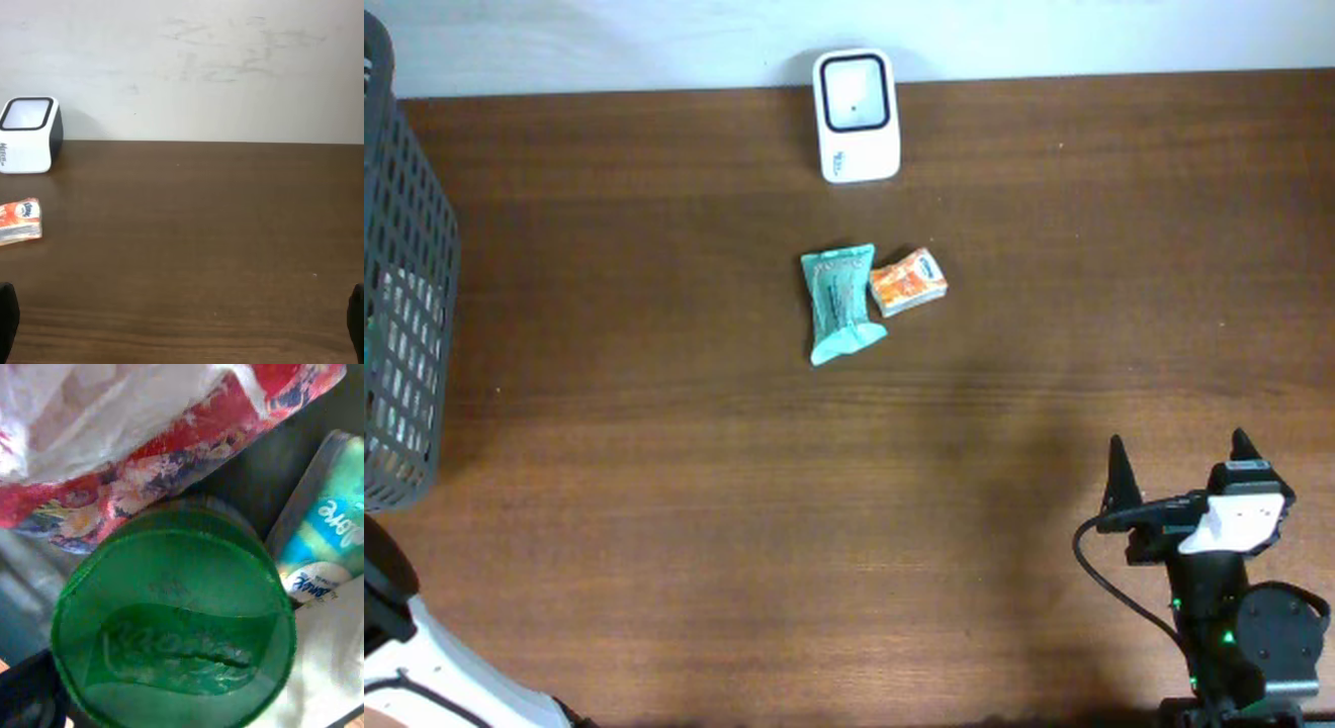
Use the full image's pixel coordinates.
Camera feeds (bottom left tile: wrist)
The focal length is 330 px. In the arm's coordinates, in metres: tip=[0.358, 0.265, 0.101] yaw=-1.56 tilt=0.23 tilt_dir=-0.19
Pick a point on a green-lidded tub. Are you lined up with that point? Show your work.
Green-lidded tub: pixel (176, 621)
Going straight down, the gripper lands at: (228, 662)
Offset right in the image: about -0.014 m
Offset up in the image: about 0.015 m
Image right, in the arm's axes = (cos(yaw), sin(yaw)) = (cos(-1.56), sin(-1.56)) = (0.011, -1.000)
Image up, in the arm's axes = (-sin(yaw), cos(yaw)) = (1.000, 0.011)
Move = offset right * image right + offset up * image up = -0.014 * (0.011, -1.000) + 0.015 * (1.000, 0.011) = (0.015, 0.014) m
Goal = tip + move = (0.358, 0.265) + (0.015, 0.014) = (0.373, 0.279) m
Length of the move = sqrt(0.015^2 + 0.014^2) = 0.021 m
Lined up (within 0.02 m)? 0.021 >= 0.02, so no
